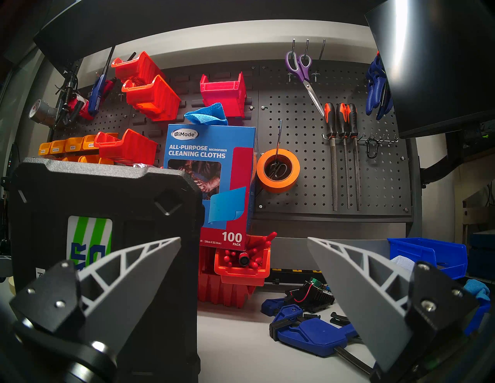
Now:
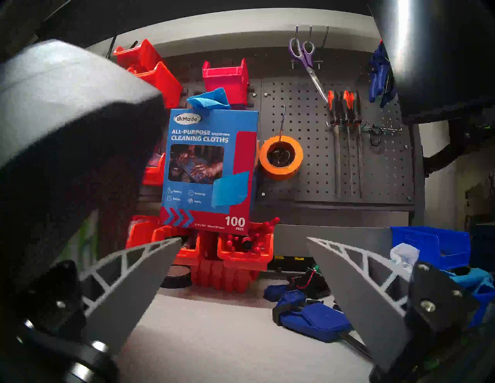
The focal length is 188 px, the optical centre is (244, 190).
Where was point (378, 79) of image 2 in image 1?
[375, 92]
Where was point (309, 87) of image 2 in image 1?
[305, 100]
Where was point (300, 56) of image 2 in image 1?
[297, 70]
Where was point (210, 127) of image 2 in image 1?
[208, 143]
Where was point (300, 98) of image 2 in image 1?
[297, 111]
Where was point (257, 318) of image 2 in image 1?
[254, 333]
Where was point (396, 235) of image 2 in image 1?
[394, 247]
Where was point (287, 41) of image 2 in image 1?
[284, 54]
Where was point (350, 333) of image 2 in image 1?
[346, 348]
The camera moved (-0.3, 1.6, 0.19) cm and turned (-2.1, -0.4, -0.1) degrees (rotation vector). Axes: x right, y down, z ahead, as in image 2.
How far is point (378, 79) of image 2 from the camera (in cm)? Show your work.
Same point in image 1: (375, 92)
Lens distortion: too large to triangulate
Depth ≈ 41.5 cm
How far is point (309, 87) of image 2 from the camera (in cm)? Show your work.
Same point in image 1: (305, 100)
Lens distortion: too large to triangulate
Depth ≈ 54.0 cm
